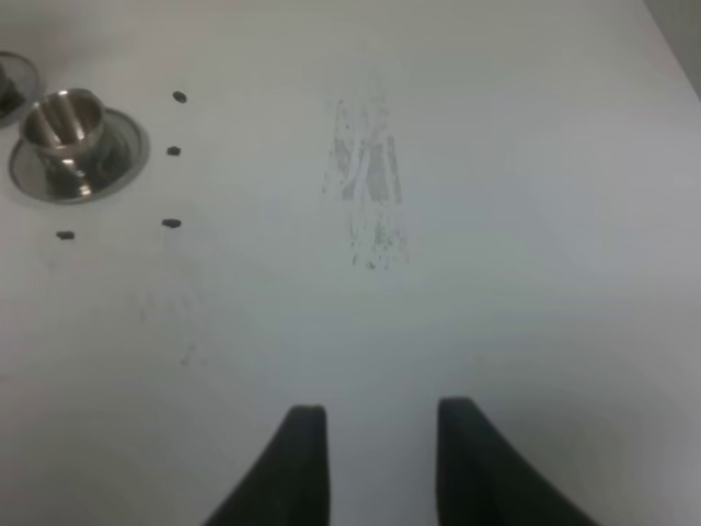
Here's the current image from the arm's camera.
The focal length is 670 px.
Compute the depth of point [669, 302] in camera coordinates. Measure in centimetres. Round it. Approximately 43 centimetres.
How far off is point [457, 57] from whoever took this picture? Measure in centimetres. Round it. Approximately 57 centimetres.
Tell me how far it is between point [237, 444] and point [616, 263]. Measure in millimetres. Approximately 272 millimetres.
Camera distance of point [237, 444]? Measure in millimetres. Approximately 376 millimetres.
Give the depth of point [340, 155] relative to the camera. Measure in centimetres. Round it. Approximately 50 centimetres.
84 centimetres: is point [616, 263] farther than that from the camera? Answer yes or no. No.
